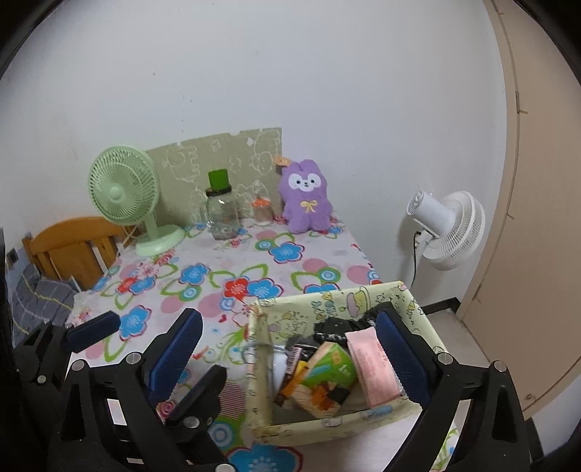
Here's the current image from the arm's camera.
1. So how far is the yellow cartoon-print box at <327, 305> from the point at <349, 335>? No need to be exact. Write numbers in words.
Five centimetres
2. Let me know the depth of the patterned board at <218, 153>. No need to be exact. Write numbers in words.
Sixty-one centimetres
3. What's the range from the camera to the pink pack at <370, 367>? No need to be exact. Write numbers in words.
Nineteen centimetres
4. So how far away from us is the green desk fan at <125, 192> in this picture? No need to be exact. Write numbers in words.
Forty-two centimetres
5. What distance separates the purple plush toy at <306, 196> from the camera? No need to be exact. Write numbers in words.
Fifty-eight centimetres
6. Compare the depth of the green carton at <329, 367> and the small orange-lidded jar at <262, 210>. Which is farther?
The small orange-lidded jar
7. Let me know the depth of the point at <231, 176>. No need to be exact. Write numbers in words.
Sixty-six centimetres
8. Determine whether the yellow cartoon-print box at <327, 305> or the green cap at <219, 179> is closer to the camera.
The yellow cartoon-print box
